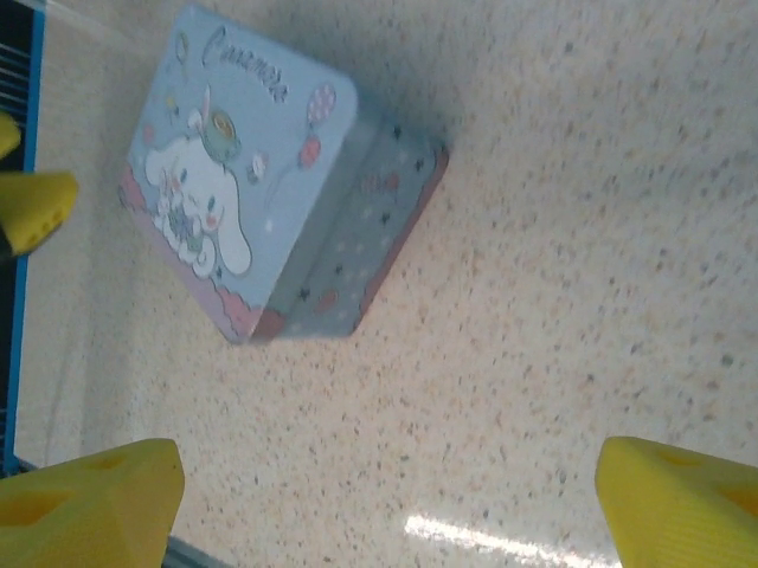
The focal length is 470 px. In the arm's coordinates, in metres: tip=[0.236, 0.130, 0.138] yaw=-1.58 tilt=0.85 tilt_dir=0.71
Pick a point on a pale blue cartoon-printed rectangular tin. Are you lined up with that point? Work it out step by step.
Pale blue cartoon-printed rectangular tin: at (272, 184)
Spot straight below the gripper: (569, 403)
Gap right in the picture ≈ -0.098 m
Gap up in the picture ≈ 0.096 m
Picture right, in the arm's axes = (cos(yaw), sin(yaw)) = (cos(-1.58), sin(-1.58)) = (-0.009, -1.000)
Picture up, in the arm's axes = (-sin(yaw), cos(yaw)) = (1.000, -0.009)
Move = gap right * picture right + gap up * picture up = -0.098 * (-0.009, -1.000) + 0.096 * (1.000, -0.009) = (0.097, 0.097) m
Goal = tip + move = (0.236, 0.130) + (0.097, 0.097) = (0.333, 0.227) m
Length of the move = sqrt(0.097^2 + 0.097^2) = 0.137 m
Lined up (within 0.02 m)? 0.137 >= 0.02, so no
